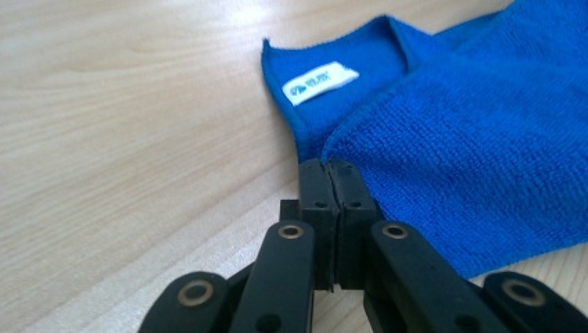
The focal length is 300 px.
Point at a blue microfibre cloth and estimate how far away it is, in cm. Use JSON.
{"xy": [456, 122], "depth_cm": 13.1}
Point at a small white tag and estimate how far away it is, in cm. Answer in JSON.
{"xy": [329, 77], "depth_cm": 14.8}
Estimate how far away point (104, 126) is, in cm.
13.4
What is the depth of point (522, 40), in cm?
18.4
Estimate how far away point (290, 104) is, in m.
0.138
